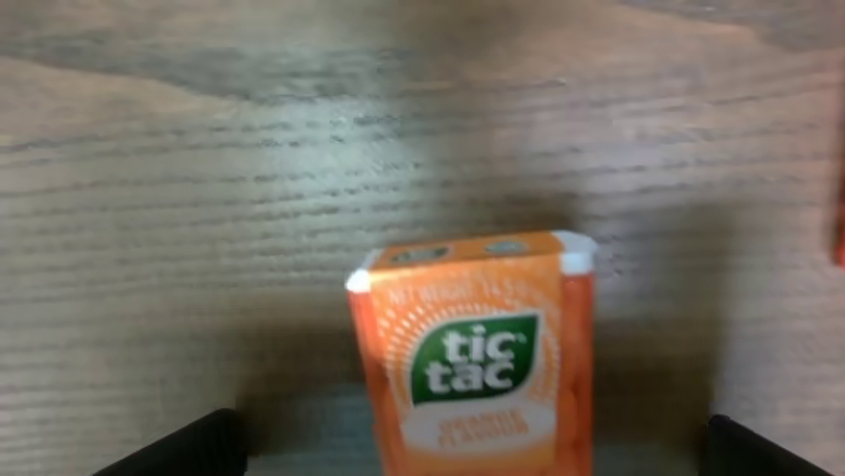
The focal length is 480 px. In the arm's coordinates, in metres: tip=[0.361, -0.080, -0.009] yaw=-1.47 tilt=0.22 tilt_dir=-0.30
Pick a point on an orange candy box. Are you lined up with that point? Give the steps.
Orange candy box: at (479, 385)
Spot straight below the gripper: (462, 443)
Gap right in the image ≈ 0.003 m
Gap up in the image ≈ 0.021 m
Image right, in the arm's axes = (cos(yaw), sin(yaw)) = (cos(-1.47), sin(-1.47)) = (0.101, -0.995)
Image up, in the arm's axes = (-sin(yaw), cos(yaw)) = (0.995, 0.101)
Move = gap right · image right + gap up · image up = 0.003 · (0.101, -0.995) + 0.021 · (0.995, 0.101) = (0.021, -0.001) m
Target = tip + move = (0.361, -0.080) + (0.021, -0.001) = (0.382, -0.081) m
Distance to move = √(0.021² + (-0.001)²) = 0.021 m
Lined up (within 0.02 m)? 0.021 ≥ 0.02, so no
